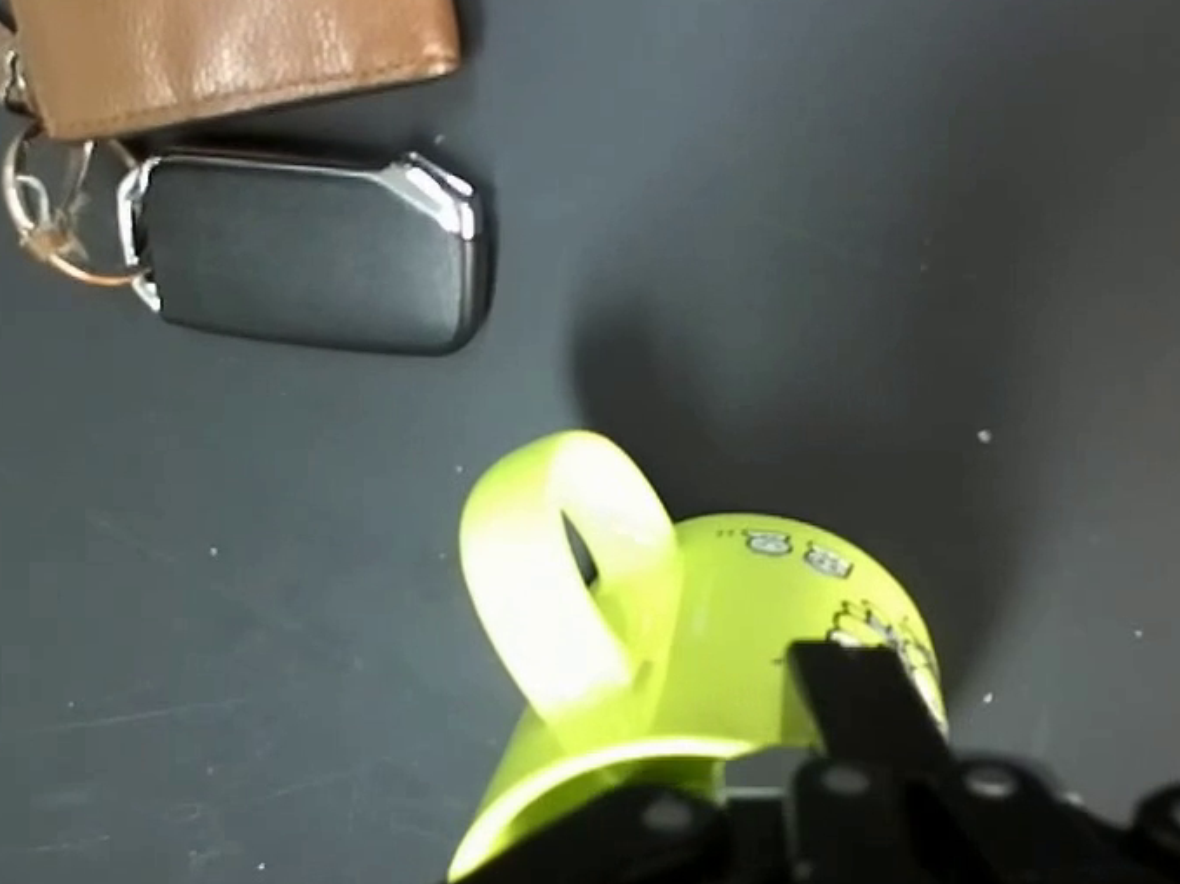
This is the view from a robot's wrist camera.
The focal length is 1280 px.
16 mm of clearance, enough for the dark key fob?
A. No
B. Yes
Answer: A
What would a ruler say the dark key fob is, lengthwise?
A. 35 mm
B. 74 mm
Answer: B
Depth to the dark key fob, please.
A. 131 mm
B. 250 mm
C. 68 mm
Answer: B
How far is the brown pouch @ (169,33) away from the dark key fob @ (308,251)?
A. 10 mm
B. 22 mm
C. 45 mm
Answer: C
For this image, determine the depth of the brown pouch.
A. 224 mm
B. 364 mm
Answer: A
